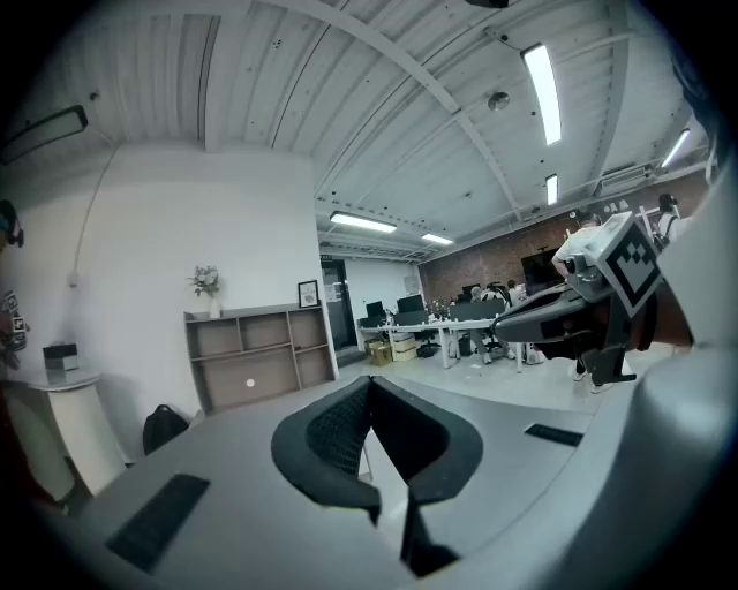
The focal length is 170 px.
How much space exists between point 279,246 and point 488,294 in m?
2.355

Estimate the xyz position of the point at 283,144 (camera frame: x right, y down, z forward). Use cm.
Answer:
(-85.5, -148.4, 127.8)

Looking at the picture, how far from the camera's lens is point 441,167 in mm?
1841

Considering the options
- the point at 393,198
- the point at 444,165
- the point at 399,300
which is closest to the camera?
the point at 444,165

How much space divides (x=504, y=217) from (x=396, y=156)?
3.180 m

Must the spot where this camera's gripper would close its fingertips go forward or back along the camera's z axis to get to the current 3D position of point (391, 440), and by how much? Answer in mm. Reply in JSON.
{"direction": "back", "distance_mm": 27}

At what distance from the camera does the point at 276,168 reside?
3.836 feet

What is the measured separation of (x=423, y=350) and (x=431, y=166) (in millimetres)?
3222

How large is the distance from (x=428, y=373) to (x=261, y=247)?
268.9 centimetres

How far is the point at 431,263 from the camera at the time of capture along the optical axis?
209.27 inches

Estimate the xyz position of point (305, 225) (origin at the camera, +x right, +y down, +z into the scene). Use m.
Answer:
(-0.505, -0.545, 1.243)

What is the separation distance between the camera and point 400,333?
3346 mm

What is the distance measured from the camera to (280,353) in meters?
0.966

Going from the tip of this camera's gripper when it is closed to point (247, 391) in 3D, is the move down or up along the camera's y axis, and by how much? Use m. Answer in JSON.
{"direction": "down", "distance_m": 0.495}

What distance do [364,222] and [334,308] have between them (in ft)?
7.731

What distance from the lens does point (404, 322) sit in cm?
309.1

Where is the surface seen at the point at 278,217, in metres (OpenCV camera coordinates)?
(-0.673, -0.576, 1.125)

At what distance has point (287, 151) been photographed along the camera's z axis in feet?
4.231

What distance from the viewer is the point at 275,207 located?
44.23 inches

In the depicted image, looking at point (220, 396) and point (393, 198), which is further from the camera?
point (393, 198)

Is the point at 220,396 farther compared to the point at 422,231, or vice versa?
the point at 422,231

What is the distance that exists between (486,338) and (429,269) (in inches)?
130.32

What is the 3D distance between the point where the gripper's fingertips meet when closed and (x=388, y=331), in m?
3.601

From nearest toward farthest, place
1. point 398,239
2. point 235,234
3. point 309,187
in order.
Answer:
point 235,234, point 309,187, point 398,239

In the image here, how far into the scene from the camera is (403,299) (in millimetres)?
3147

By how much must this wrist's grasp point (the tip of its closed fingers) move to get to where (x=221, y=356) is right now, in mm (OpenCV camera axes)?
(-799, 272, 625)
